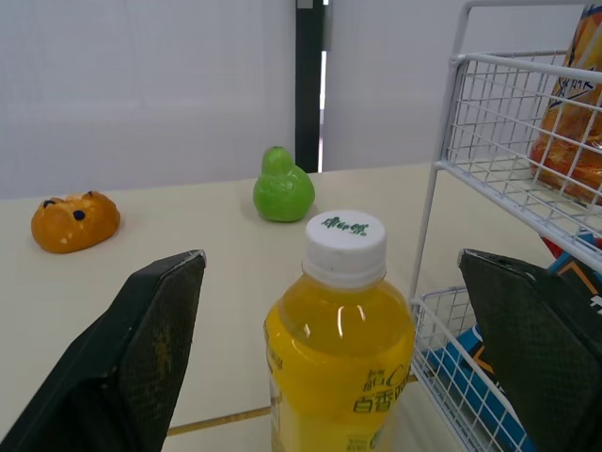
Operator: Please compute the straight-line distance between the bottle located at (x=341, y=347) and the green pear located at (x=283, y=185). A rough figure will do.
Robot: I'd say 0.31 m.
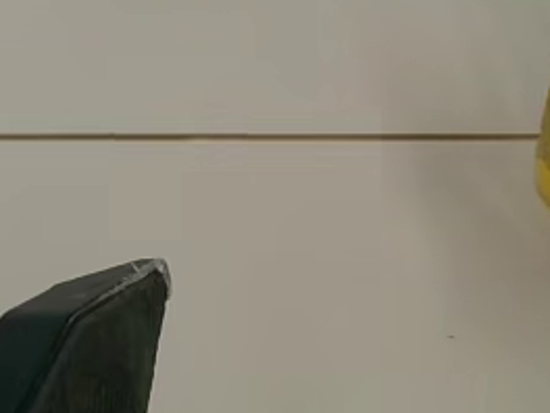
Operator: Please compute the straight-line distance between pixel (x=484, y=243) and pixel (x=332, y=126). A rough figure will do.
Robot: I'd say 0.09 m.
